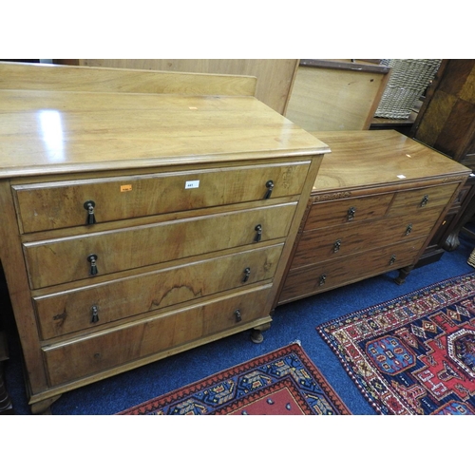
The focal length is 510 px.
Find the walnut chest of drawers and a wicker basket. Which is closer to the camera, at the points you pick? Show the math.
Walnut chest of drawers: pixel (370, 210), depth ≈ 195.7 cm
Wicker basket: pixel (406, 85), depth ≈ 235.7 cm
Comparison: 195.7 < 235.7
Closer: walnut chest of drawers
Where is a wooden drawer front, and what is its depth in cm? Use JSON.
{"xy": [150, 193], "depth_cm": 136.5}
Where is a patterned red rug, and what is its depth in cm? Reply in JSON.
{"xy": [254, 390], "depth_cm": 181.0}
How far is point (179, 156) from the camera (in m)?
1.34
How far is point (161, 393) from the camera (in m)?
1.75
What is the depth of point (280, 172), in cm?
151.9
